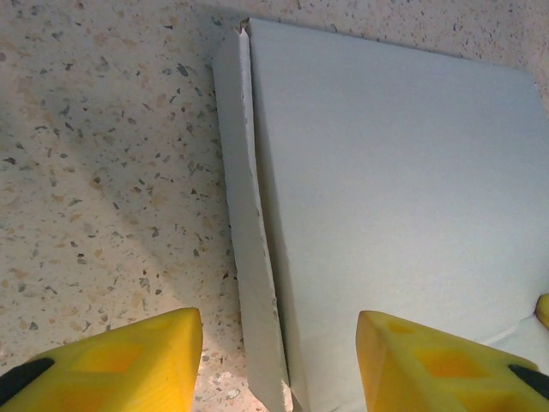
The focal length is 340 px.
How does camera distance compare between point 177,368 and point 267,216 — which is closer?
point 177,368

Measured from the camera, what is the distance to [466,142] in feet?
0.525

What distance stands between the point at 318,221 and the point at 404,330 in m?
0.045

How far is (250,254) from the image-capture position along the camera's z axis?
0.384 ft

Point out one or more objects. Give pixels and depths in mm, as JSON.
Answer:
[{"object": "big top panel", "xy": [395, 189], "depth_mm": 131}]

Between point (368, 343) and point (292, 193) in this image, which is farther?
point (292, 193)

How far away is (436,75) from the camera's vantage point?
0.157m

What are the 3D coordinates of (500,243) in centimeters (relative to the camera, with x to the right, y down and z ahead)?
(10.9, 1.8, 16.0)

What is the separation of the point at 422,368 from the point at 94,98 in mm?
119

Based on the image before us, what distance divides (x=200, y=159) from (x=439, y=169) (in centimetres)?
10.3

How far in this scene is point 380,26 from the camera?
0.183 meters

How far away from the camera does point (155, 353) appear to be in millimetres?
66

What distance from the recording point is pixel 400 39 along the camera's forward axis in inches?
7.53

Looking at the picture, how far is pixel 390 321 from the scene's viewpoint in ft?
0.267

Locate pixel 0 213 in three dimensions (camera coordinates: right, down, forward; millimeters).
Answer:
(-80, 2, 96)

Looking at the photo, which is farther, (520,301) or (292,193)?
(520,301)

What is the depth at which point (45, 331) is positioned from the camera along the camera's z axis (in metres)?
0.101

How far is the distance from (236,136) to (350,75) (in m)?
0.051
